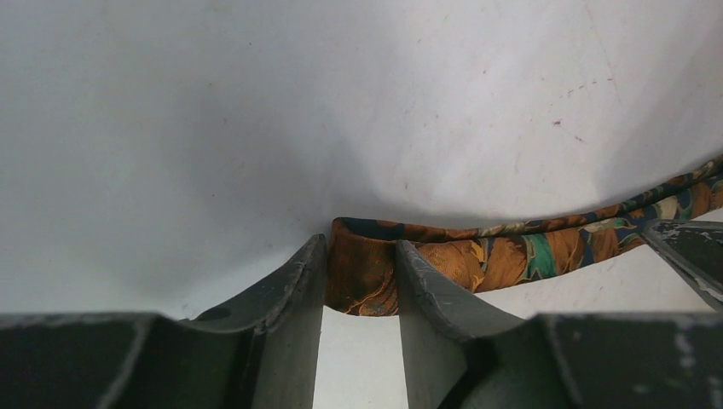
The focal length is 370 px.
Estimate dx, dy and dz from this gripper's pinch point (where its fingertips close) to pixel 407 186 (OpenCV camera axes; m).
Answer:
(0.023, -0.027, 0.024)

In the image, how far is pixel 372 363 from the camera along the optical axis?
0.19 metres

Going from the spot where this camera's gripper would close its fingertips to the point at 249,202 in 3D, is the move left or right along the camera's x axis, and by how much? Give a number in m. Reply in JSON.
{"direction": "left", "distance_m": 0.040}

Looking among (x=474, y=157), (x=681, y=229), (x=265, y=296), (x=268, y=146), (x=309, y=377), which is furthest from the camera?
(x=681, y=229)

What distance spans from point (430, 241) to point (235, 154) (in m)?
0.10

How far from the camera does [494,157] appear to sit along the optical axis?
20.1cm

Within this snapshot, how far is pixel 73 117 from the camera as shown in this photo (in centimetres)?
10.3

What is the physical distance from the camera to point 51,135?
102 millimetres

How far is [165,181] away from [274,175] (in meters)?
0.04

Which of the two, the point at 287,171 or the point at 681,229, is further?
the point at 681,229

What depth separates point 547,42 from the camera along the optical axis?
202mm

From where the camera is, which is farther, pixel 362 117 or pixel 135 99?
pixel 362 117

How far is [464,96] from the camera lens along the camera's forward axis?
17.9 centimetres

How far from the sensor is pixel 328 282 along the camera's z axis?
5.96 inches

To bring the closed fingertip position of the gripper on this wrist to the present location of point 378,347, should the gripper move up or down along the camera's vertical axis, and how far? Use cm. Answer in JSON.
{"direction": "down", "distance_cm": 5.5}

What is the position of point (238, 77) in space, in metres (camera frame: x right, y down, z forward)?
(-0.043, -0.043, 0.124)

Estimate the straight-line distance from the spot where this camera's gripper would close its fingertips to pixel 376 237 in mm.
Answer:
14

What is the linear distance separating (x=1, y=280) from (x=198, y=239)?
5.2 cm

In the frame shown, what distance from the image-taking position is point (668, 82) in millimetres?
288

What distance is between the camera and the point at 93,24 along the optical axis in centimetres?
10.1

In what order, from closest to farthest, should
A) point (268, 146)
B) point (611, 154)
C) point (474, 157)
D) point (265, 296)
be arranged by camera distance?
1. point (265, 296)
2. point (268, 146)
3. point (474, 157)
4. point (611, 154)

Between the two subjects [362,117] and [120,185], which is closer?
[120,185]

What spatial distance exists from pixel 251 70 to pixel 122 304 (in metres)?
0.09

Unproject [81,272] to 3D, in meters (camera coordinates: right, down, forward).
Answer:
(-0.088, 0.021, 0.113)

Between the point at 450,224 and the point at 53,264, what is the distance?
0.538 ft

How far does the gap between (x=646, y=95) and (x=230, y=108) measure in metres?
0.30

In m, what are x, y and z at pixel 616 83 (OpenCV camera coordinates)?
(0.174, -0.084, 0.250)
